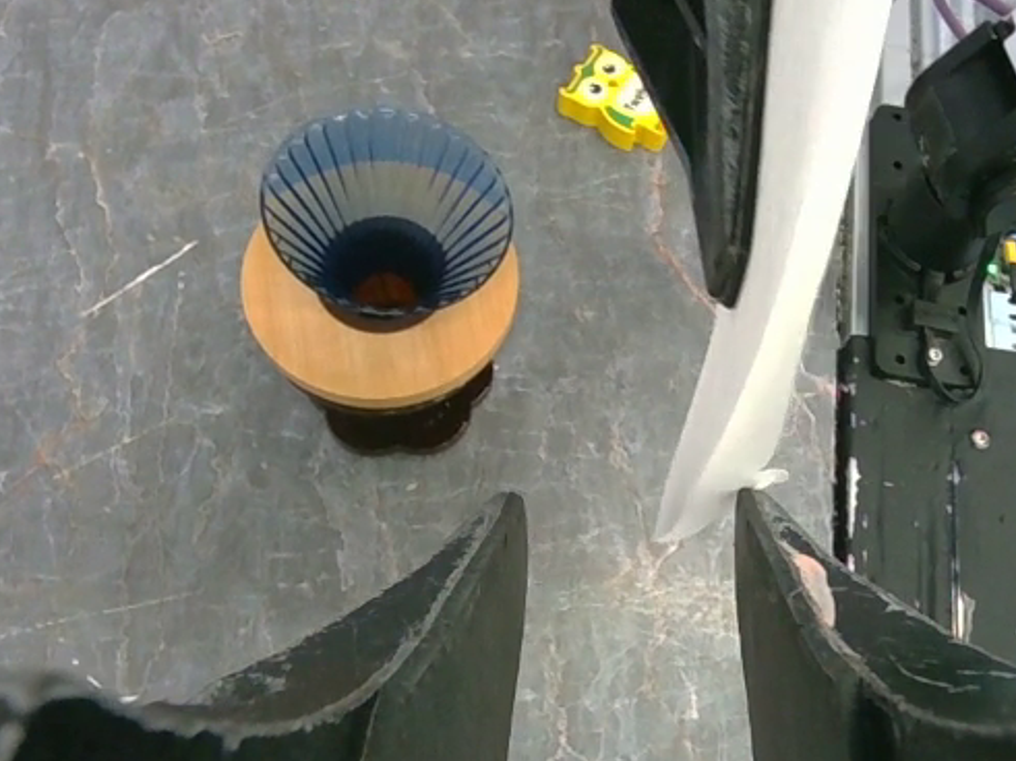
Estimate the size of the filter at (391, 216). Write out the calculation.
True size ~ 9.1 cm
Edges: (304, 129), (469, 294)
Apparent size = sqrt((469 - 304)**2 + (294 - 129)**2) = 233 px
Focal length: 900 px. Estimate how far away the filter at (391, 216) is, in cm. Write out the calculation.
Depth = focal length * true size / apparent size = 900 * 9.1 / 233 = 35.2 cm
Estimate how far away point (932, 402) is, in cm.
52.2
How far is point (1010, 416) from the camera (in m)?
0.525
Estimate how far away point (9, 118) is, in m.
0.503
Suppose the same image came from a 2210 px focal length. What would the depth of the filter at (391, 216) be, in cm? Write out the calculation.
Depth = focal length * true size / apparent size = 2210 * 9.1 / 233 = 86.3 cm
